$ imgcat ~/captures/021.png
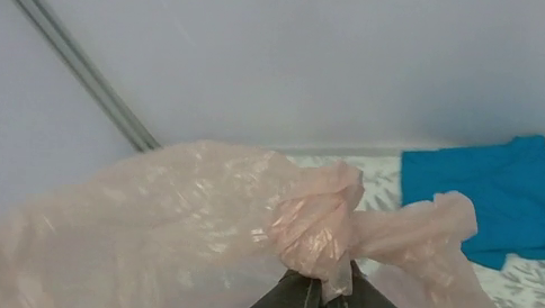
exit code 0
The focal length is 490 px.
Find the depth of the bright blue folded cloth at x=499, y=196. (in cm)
about 65.0 centimeters
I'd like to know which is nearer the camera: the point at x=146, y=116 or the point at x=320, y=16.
the point at x=320, y=16
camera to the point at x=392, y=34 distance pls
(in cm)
about 65.0 centimeters
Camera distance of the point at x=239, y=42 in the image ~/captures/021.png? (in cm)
about 74.6 centimeters
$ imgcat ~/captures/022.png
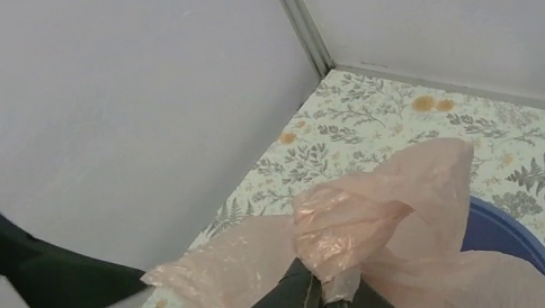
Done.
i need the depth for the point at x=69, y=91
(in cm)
about 70.7 centimeters
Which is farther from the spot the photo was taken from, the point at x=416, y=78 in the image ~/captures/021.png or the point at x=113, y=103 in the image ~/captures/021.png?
the point at x=113, y=103 in the image ~/captures/021.png
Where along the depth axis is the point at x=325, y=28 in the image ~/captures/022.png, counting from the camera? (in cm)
about 95.2 centimeters
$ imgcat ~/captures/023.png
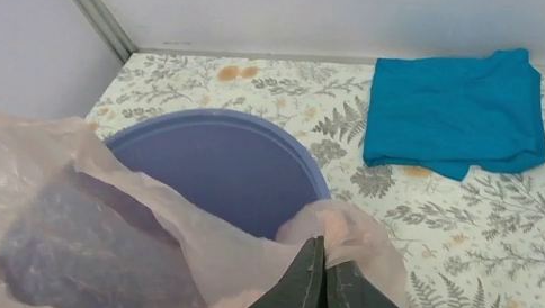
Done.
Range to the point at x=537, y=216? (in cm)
about 52.1 centimeters
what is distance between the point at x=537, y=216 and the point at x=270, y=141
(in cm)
about 35.5 centimeters
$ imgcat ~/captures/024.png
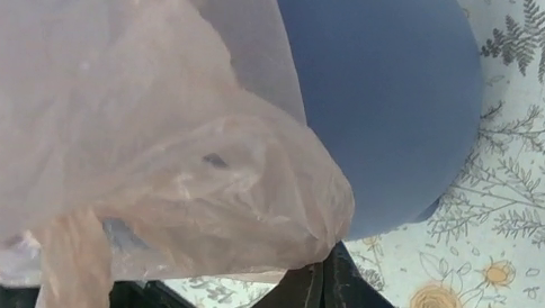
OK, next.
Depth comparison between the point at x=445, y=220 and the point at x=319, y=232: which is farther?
the point at x=445, y=220
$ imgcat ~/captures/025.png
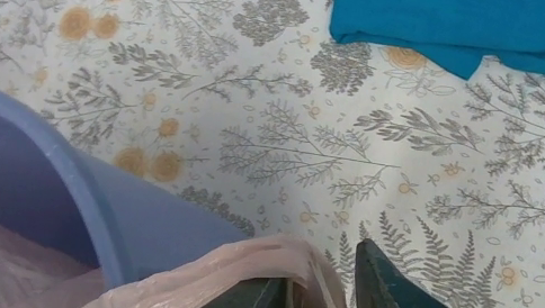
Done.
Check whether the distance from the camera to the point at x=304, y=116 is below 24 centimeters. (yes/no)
no
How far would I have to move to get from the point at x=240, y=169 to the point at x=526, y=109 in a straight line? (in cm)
about 25.2 centimeters
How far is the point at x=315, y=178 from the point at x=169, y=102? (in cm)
about 16.9 centimeters
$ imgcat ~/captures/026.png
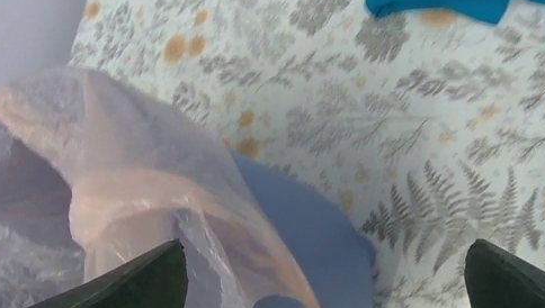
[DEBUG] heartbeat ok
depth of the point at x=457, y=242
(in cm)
about 39.3 centimeters
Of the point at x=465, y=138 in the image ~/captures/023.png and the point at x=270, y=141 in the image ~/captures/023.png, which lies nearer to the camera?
the point at x=270, y=141 in the image ~/captures/023.png
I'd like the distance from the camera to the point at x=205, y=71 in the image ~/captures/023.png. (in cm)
about 88.2 centimeters
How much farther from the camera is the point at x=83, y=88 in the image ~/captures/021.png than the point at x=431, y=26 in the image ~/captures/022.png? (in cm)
13.6 centimeters
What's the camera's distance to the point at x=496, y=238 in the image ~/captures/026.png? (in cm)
about 37.5 centimeters
